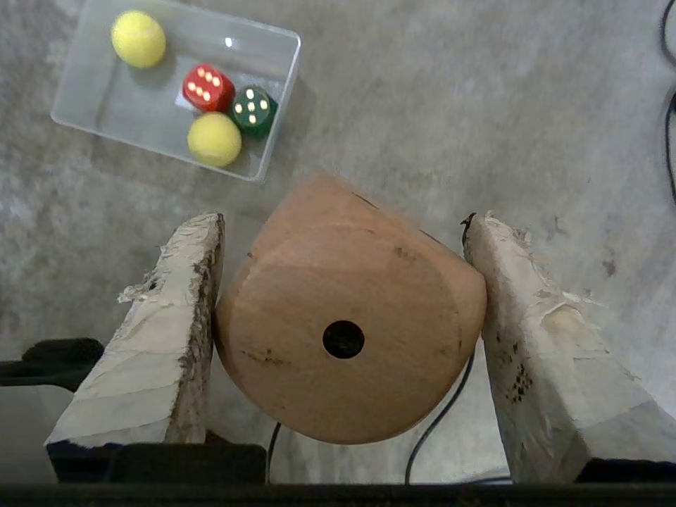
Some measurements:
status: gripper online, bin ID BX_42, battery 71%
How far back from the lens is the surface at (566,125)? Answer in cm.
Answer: The camera is separated from the surface at (566,125) by 59.2 cm.
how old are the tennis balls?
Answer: Can't tell from a photo.
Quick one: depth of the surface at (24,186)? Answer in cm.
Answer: The surface at (24,186) has a depth from the camera of 58.8 cm.
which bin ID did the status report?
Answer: The status reported bin ID BX_42.
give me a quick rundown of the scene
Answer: A rounded brown wooden-looking piece with a dark hole in it sits between two gripper fingers wrapped in worn, pale tape. Behind it on a grey concrete-like floor is a clear plastic bin with two yellow balls and two dice. Some black cables run along the floor.
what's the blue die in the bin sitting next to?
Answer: No blue die, just a red and a green one.
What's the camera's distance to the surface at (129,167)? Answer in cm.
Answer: In this image, the depth of the surface at (129,167) is roughly 58.9 cm.
